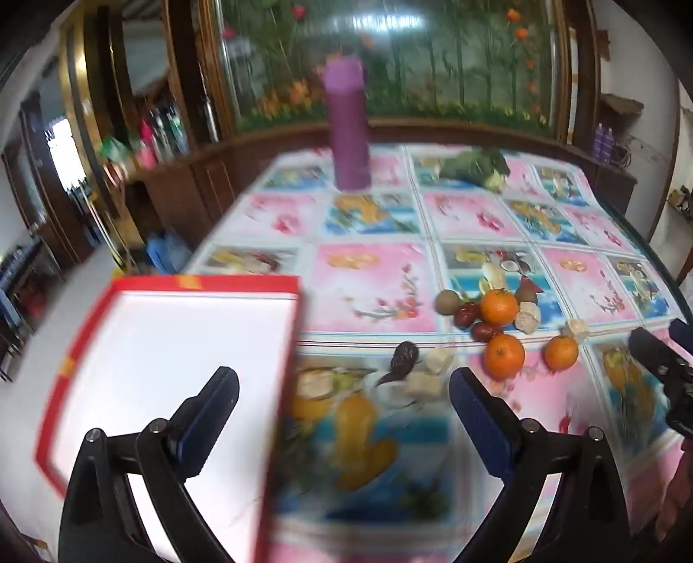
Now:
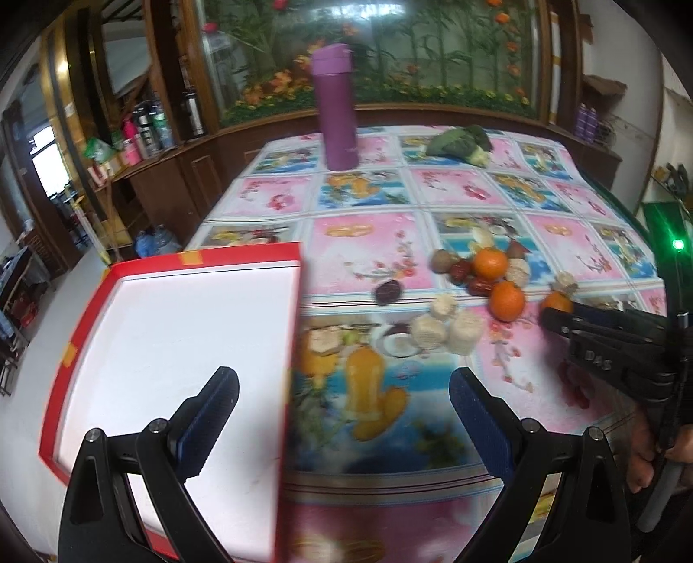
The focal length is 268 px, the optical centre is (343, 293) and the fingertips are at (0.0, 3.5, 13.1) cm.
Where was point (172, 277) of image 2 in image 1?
[170, 298]
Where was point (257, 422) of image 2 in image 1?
[243, 455]
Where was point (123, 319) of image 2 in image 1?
[121, 335]
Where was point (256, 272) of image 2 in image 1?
[252, 302]
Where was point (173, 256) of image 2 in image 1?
[172, 277]
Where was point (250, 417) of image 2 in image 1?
[237, 448]
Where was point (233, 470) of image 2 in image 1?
[216, 503]
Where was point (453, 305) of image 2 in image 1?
[453, 354]
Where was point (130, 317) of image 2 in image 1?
[127, 334]
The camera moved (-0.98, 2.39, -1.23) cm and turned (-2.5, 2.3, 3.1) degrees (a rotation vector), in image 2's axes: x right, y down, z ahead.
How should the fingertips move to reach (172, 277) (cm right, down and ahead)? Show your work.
Match in image 1: (170, 298)
Lens distortion: too large to triangulate
Depth by eye ~ 25.9 cm
Right of the camera ~ -19.5 cm
Down from the camera ~ -1.7 cm
Offset = (right, down, depth) - fingertips = (-19.5, -1.7, 25.9) - (0.0, 3.5, 13.1) = (-19.5, -5.2, 12.8) cm
If I closed now, would that point be between the fingertips? no
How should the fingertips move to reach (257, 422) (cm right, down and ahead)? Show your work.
Match in image 1: (243, 455)
Lens distortion: too large to triangulate
Depth by eye ~ 16.2 cm
Right of the camera ~ -5.9 cm
Down from the camera ~ 8.9 cm
Offset = (right, down, depth) - fingertips = (-5.9, 8.9, 16.2) - (0.0, 3.5, 13.1) = (-5.9, 5.4, 3.1) cm
If I closed now, would that point be between the fingertips? no
